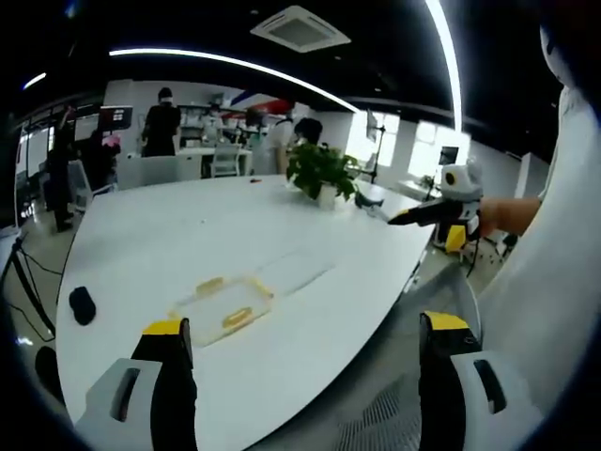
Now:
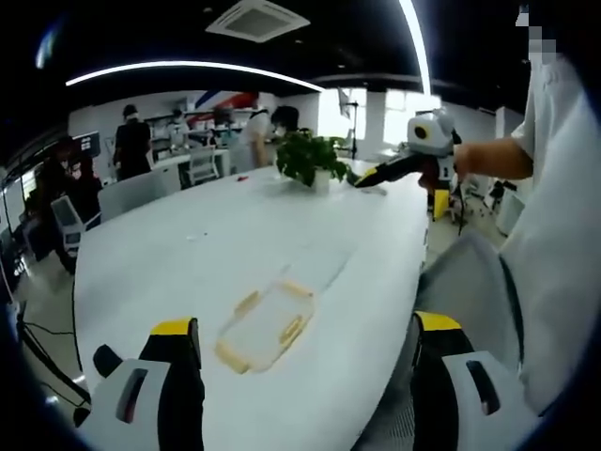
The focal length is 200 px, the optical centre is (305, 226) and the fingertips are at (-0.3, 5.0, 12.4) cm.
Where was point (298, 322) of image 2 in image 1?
[245, 313]
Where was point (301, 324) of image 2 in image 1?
[251, 317]
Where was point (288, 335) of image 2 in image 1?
[233, 322]
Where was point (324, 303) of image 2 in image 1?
[283, 305]
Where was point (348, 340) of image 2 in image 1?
[292, 344]
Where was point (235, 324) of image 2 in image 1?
[193, 302]
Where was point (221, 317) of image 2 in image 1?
[184, 291]
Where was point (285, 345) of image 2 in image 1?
[228, 330]
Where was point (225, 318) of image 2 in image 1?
[187, 293]
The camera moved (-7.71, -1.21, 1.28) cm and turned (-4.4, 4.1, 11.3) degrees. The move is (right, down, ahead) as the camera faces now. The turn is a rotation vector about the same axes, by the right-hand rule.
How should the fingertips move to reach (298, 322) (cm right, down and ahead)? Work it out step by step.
In image 1: (245, 313)
Lens distortion: small
Corrected for the turn = (245, 313) rotated by (4.4, -4.1, -11.3) degrees = (248, 308)
Parallax in x = 248 - 298 = -50 px
Pixels from centre = 248 - 305 = -57 px
Depth = (focal length · move right - pixels from centre · move ahead) / parallax = (200 · (-7.71) - (-57) · 1.28) / (-50) = (-1542 - (-72.96)) / (-50) = -1469.04 / (-50) = 29.4 cm
Right of the camera ≈ -1.2 cm
Down from the camera ≈ 15.4 cm
Offset = (right, down, depth) - fingertips = (-1.2, 15.4, 29.4) - (-0.3, 5.0, 12.4) = (-0.9, 10.4, 17.0) cm
Between the fingers? no
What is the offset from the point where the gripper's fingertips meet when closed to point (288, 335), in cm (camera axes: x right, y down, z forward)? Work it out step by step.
In image 1: (233, 322)
Lens distortion: too large to triangulate
Depth by eye ≈ 27.5 cm
Right of the camera ≈ -2.6 cm
Down from the camera ≈ 16.9 cm
Offset = (right, down, depth) - fingertips = (-2.6, 16.9, 27.5) - (-0.3, 5.0, 12.4) = (-2.3, 11.9, 15.1) cm
Between the fingers? no
